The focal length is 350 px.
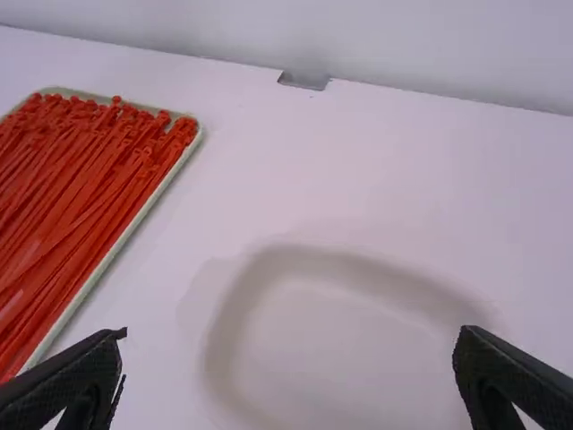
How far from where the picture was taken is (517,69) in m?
0.39

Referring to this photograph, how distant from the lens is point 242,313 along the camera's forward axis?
266 mm

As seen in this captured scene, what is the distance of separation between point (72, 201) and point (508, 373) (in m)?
0.38

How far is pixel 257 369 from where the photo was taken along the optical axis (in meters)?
0.25

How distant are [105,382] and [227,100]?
1.334 feet

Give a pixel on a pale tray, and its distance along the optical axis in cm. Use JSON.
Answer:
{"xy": [132, 227], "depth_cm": 32.4}

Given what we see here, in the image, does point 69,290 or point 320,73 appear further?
point 320,73

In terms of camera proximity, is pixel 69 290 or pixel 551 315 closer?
pixel 551 315

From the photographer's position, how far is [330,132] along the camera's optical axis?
0.40 meters

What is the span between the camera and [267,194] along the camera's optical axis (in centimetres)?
35.2

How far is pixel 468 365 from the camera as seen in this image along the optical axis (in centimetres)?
8.8

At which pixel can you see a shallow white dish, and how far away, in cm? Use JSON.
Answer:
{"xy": [340, 340], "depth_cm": 26.1}

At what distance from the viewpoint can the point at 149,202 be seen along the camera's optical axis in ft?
1.11

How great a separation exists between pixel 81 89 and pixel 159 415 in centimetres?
44.0

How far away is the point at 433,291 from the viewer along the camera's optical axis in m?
0.25

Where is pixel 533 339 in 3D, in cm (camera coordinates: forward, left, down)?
(25.5, -18.0, 8.8)

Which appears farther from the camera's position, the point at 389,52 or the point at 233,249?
the point at 389,52

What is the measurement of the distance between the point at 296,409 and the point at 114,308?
0.17m

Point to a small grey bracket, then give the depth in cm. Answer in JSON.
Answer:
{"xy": [303, 81], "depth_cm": 46.9}

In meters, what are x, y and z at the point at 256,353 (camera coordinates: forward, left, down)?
(0.260, 0.023, 0.100)
